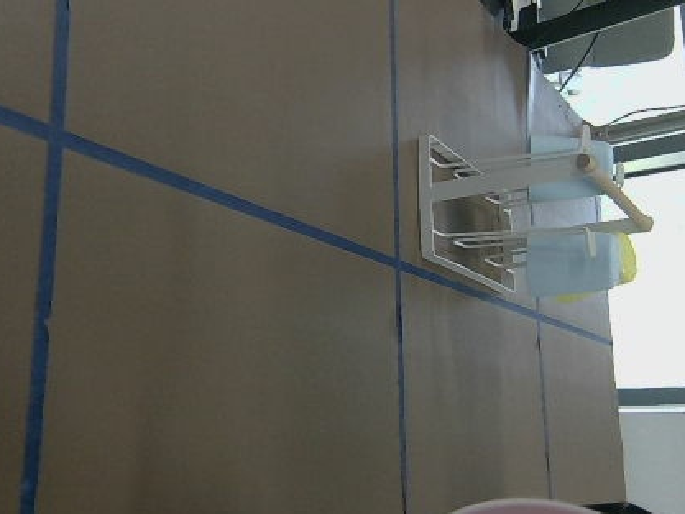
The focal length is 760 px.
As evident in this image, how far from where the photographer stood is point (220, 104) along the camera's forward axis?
539 mm

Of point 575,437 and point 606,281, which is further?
point 575,437

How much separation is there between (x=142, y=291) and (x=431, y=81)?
0.512m

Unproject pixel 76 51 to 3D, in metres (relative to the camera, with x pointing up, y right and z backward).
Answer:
(0.119, -0.153, -0.433)

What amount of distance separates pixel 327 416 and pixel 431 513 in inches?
7.82

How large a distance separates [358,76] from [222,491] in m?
0.404

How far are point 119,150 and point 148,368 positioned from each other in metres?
0.132

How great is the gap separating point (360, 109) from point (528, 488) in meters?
0.528

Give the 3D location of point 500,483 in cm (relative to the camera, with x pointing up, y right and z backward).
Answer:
(-25.8, 17.8, -87.8)

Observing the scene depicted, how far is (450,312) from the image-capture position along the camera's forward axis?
825mm

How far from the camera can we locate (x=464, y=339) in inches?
33.28

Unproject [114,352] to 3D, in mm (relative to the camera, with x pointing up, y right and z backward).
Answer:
(-54, -130, -429)

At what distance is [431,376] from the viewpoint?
76.7 centimetres

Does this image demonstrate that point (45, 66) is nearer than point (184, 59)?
Yes

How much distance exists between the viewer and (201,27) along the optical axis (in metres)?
0.532

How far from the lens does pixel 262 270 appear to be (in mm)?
555

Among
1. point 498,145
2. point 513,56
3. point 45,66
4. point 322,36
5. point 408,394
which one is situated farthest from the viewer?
point 513,56

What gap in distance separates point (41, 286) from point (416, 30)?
57.4 cm

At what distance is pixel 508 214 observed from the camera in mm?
1004

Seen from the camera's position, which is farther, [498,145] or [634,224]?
[498,145]

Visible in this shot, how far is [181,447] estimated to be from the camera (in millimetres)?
463

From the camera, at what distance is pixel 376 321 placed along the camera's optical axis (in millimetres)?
689

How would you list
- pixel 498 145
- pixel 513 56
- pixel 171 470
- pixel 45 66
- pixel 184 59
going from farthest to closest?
1. pixel 513 56
2. pixel 498 145
3. pixel 184 59
4. pixel 171 470
5. pixel 45 66
